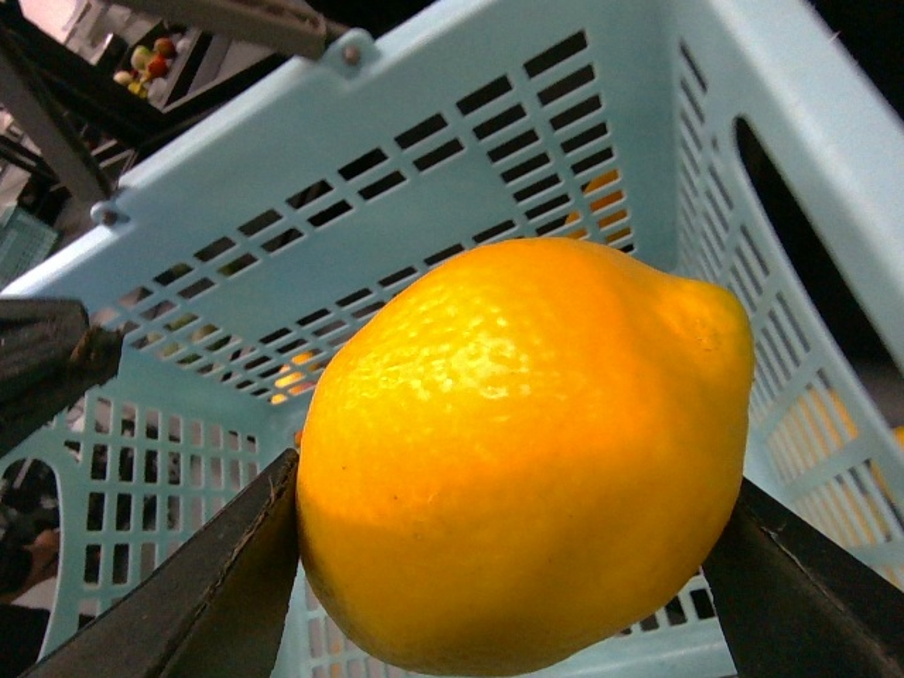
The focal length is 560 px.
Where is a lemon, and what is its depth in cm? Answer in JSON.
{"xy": [523, 438], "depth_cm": 6.8}
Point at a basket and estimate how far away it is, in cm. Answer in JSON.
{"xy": [424, 198], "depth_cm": 26.3}
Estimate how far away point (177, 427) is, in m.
0.353
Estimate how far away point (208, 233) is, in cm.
25.7
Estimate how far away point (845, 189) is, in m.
0.109
